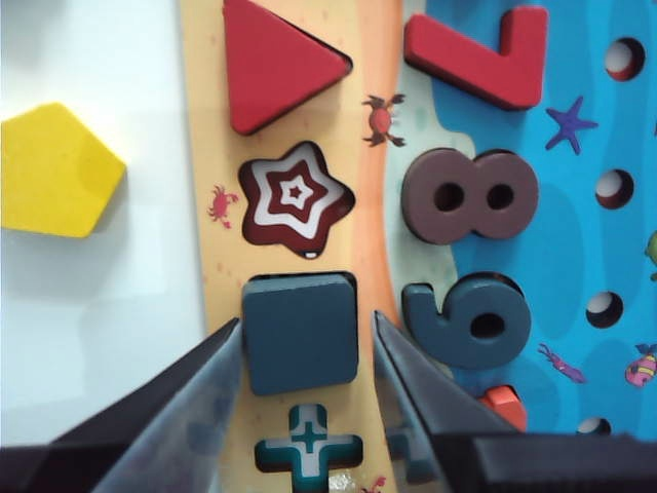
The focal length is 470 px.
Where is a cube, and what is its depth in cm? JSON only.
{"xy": [301, 332], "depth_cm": 12.3}
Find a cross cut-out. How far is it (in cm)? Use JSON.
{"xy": [305, 444], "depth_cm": 15.4}
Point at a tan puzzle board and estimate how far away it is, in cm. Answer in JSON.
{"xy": [221, 256], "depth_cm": 14.1}
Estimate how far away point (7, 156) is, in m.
0.121
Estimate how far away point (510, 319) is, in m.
0.142
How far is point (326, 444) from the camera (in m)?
0.154
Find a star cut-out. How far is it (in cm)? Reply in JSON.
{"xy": [297, 199], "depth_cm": 14.2}
